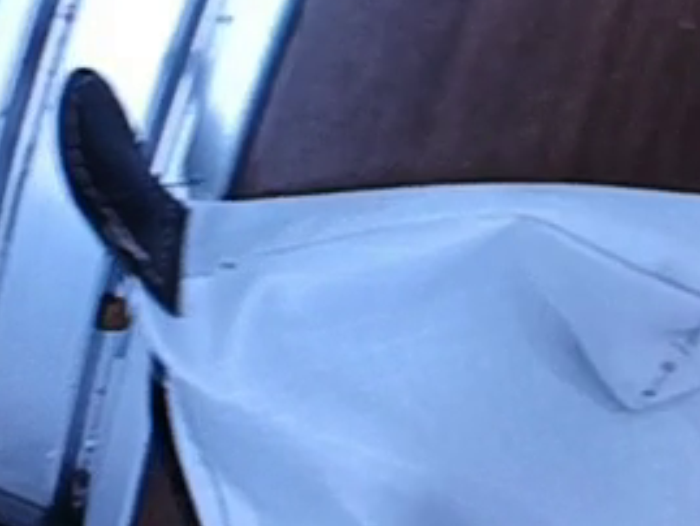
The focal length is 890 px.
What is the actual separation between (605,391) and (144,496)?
102mm

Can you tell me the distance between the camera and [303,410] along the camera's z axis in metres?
0.15

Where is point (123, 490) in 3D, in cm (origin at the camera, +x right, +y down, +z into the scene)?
(-5.1, 5.1, 19.0)

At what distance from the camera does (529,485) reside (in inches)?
6.45

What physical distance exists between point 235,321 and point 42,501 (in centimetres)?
8.3

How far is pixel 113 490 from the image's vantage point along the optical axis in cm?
19.0

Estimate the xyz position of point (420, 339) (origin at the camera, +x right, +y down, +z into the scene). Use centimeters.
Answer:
(1.2, 1.3, 15.5)

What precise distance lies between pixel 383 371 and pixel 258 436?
0.03 m

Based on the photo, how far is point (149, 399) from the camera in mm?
184

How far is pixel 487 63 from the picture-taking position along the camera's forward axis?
0.533 ft

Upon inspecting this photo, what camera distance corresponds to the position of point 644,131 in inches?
6.48

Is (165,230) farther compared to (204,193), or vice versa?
(204,193)

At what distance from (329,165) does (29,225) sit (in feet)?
0.21

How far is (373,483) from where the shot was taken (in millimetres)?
158

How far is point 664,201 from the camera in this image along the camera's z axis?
0.15 meters

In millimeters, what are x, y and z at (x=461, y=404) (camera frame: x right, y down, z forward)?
(20, 26, 158)

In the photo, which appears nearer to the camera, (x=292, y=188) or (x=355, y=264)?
(x=355, y=264)

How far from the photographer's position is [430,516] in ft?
0.53

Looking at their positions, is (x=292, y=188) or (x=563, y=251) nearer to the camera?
(x=563, y=251)

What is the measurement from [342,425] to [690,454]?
7.2cm

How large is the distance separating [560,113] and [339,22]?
46 millimetres
